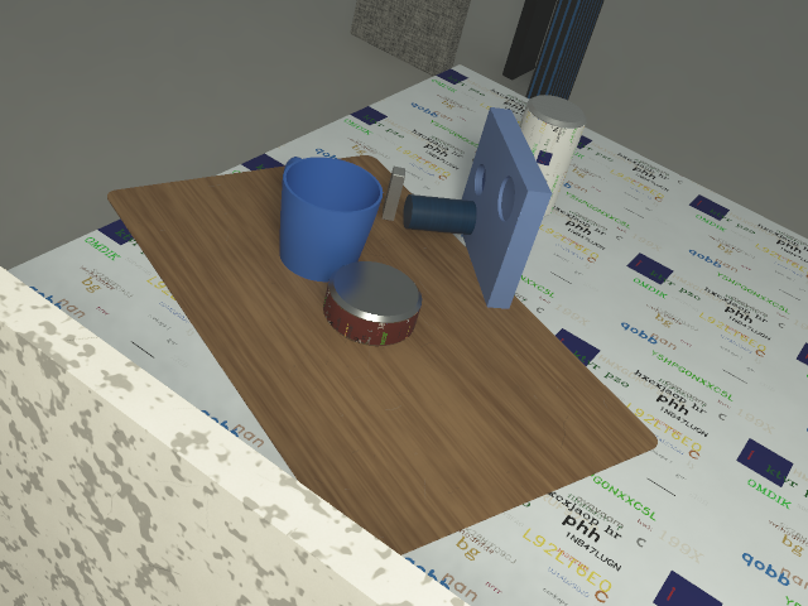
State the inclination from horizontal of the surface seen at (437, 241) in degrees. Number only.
0
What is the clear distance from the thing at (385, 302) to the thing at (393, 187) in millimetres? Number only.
123
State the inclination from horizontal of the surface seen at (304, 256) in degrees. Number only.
83
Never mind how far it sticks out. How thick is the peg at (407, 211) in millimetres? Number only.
35
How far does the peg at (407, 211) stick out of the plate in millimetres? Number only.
67
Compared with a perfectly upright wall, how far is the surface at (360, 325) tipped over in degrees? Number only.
1
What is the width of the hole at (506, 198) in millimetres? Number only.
43
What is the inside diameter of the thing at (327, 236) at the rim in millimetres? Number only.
87
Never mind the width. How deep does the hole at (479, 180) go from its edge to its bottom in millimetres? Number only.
8
